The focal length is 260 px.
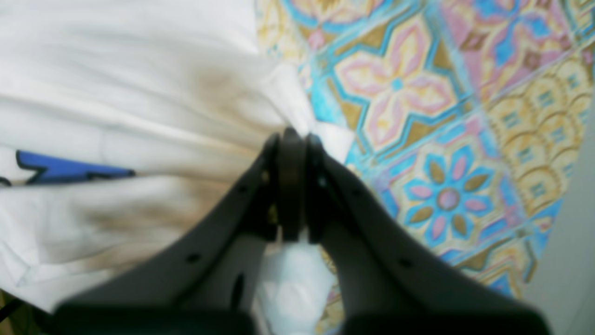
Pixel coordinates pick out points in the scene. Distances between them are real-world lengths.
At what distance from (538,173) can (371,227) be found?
195 millimetres

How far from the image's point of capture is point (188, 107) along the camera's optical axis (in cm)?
14.8

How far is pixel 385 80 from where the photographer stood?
0.17 metres

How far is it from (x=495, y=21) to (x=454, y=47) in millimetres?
32

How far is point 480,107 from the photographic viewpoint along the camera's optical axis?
0.18 metres

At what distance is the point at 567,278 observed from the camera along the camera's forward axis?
198mm

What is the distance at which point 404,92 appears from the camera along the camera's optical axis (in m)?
0.17

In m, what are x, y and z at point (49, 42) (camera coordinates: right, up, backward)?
(-0.139, 0.070, -0.139)

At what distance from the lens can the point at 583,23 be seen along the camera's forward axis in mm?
170

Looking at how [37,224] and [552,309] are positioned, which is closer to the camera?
[37,224]

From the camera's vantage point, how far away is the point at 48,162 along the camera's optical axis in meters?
0.15

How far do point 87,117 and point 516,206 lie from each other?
291 mm

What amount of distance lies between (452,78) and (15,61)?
26.5cm

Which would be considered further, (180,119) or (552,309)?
(552,309)

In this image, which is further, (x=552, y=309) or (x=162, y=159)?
(x=552, y=309)

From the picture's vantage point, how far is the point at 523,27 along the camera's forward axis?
6.65 inches

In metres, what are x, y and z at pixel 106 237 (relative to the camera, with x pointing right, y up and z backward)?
(-0.116, -0.042, -0.154)

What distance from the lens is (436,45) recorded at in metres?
0.17

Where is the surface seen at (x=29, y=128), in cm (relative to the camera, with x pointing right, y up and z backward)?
(-15.3, 2.2, -14.2)

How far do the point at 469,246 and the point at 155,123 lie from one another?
0.760 ft

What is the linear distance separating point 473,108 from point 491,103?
0.042ft
